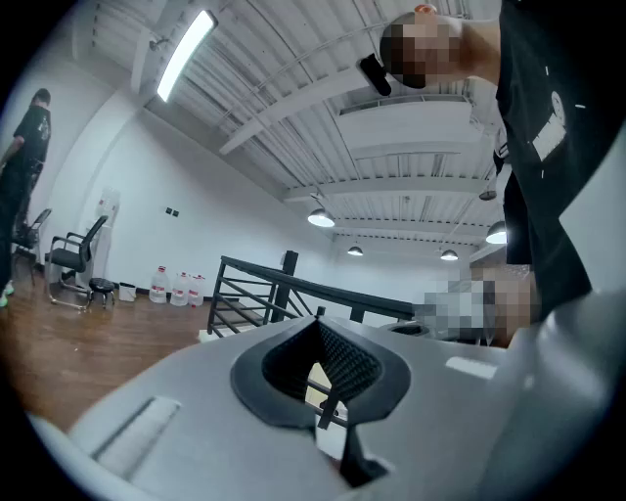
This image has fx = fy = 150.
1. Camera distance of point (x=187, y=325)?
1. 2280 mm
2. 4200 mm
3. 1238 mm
3
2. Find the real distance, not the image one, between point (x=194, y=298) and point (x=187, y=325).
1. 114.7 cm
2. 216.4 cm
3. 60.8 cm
3
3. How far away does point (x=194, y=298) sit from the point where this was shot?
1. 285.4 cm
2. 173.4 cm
2
